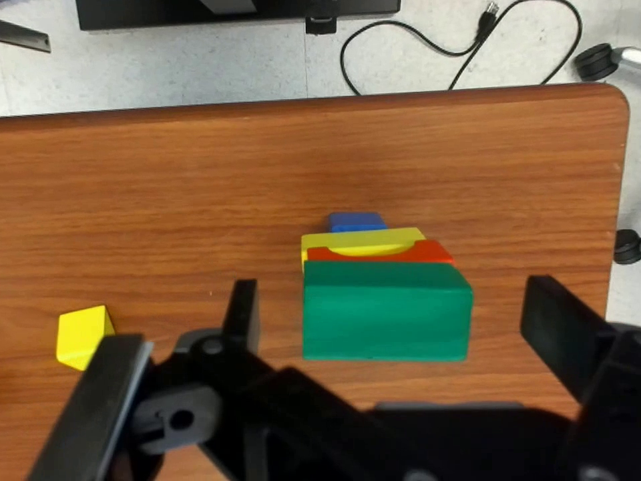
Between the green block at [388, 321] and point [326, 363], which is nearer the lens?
green block at [388, 321]

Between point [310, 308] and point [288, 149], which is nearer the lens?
point [310, 308]

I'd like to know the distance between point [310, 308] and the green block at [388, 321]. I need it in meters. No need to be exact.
0.03

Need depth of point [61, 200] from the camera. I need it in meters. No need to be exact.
0.28

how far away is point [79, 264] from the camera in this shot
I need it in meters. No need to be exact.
0.29

